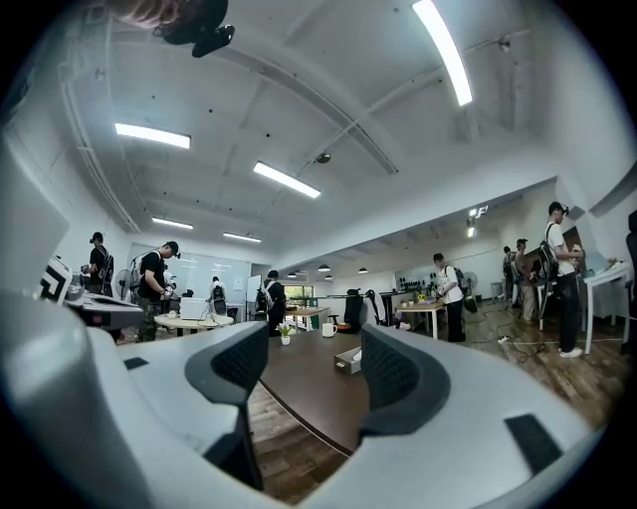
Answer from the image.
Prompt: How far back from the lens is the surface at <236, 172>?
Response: 2.919 m

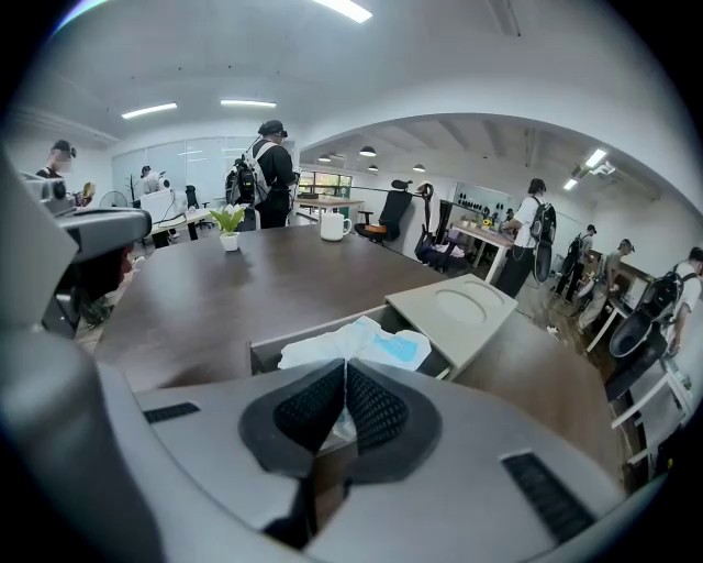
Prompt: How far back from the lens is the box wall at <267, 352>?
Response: 0.147 m

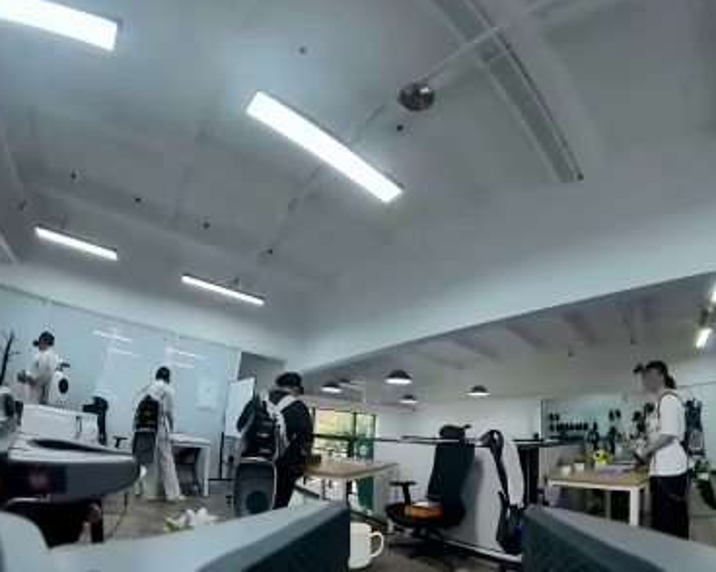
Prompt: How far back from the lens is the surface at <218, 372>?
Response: 4.914 m

